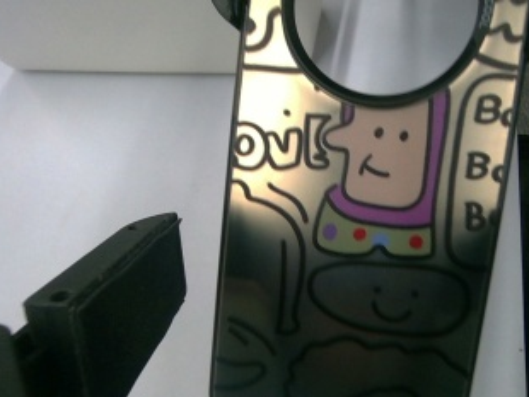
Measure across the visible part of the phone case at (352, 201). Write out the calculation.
Actual size ≈ 7.7 cm
Opposite edges: (227, 189), (499, 217)
Apparent size = √((499 − 227)² + (217 − 189)²) = 273 px
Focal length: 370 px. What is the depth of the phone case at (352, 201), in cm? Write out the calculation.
Distance from the camera = focal length × actual size / apparent size = 370 × 7.7 / 273 = 10.4 cm
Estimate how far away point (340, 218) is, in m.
0.11
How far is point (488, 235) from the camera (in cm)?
10.3
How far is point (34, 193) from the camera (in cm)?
25.9
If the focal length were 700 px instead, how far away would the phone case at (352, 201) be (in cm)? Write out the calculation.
Distance from the camera = focal length × actual size / apparent size = 700 × 7.7 / 273 = 19.7 cm
